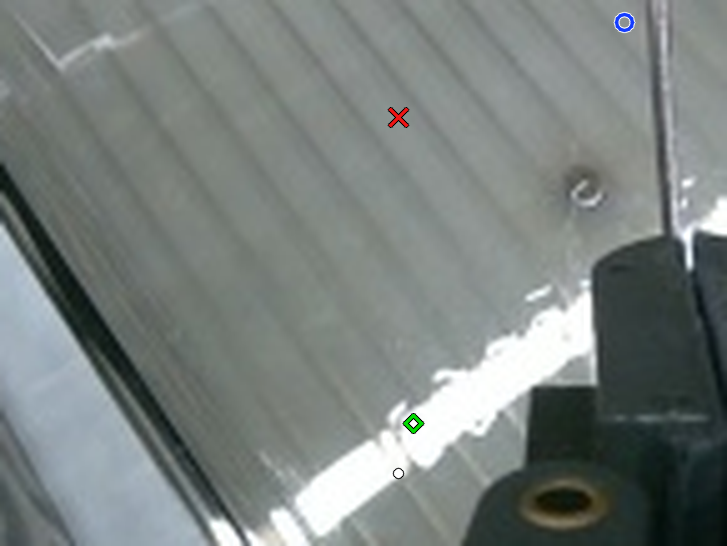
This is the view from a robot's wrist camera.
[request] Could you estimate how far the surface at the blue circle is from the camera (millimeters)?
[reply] The surface at the blue circle lies at roughly 212 millimeters from the camera.
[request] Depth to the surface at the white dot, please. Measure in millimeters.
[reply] The z-distance from the camera to the surface at the white dot is 186 millimeters.
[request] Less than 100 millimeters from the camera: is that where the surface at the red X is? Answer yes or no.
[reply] no
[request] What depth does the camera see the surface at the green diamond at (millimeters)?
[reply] The surface at the green diamond lies at roughly 189 millimeters from the camera.
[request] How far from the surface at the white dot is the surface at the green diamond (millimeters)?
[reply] The distance of the surface at the green diamond from the surface at the white dot is about 9 millimeters.
